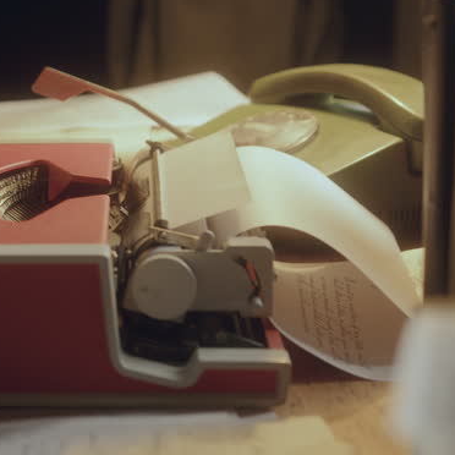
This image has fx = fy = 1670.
From the viewpoint of this photo, the red typewriter at (10, 295) is 34.4 inches away.
In camera coordinates, the vintage rotary telephone at (344, 132) has a depth of 50.0 inches.
The distance of the paper in typewriter at (329, 289) from the vintage rotary telephone at (344, 132) is about 10.5 inches.
